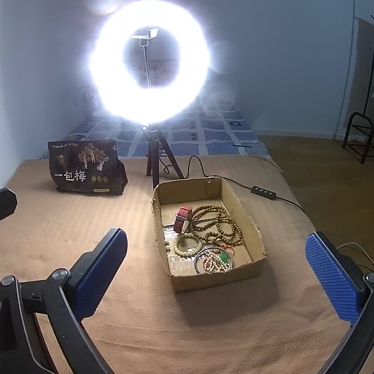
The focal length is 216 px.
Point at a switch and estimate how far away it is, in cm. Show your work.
Pixel: (263, 192)
Opposite edges: (251, 188), (276, 197)
Span in the image = √((276 - 251)² + (197 - 188)²) = 27 px
Actual span ≈ 7.4 cm
Depth = focal length · actual span / span in the image = 216 · 7.4 / 27 = 59.2 cm
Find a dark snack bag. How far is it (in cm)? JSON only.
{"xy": [86, 172], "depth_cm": 51.9}
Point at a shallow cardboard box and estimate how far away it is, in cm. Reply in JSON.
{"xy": [249, 224], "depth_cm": 40.6}
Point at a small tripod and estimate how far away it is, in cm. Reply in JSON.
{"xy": [154, 153], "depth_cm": 53.2}
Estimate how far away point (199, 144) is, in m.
0.90
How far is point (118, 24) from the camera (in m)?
0.36
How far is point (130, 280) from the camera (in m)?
0.33
